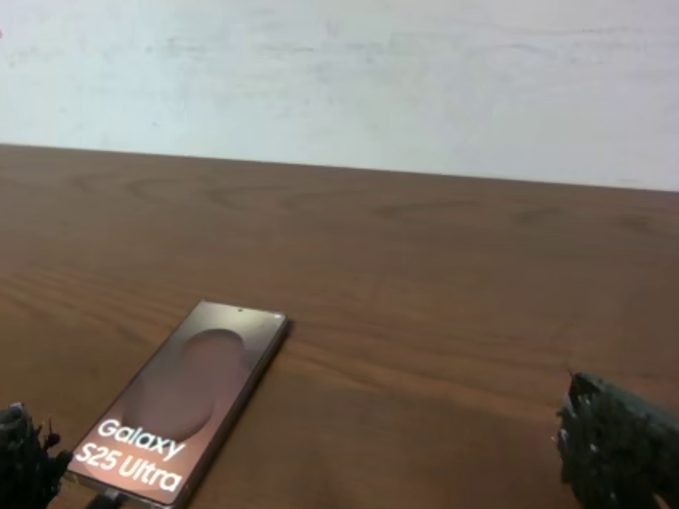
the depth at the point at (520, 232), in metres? From where the picture was taken, the point at (520, 232) is about 0.491 m away.
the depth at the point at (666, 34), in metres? From where the picture was taken, the point at (666, 34) is about 0.501 m away.
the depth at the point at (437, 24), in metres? From where the picture was taken, the point at (437, 24) is about 0.532 m away.
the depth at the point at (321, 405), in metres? From where the picture was taken, the point at (321, 405) is about 0.318 m away.
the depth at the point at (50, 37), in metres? From where the picture was taken, the point at (50, 37) is about 0.640 m away.
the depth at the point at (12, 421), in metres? From where the picture was taken, the point at (12, 421) is about 0.084 m away.
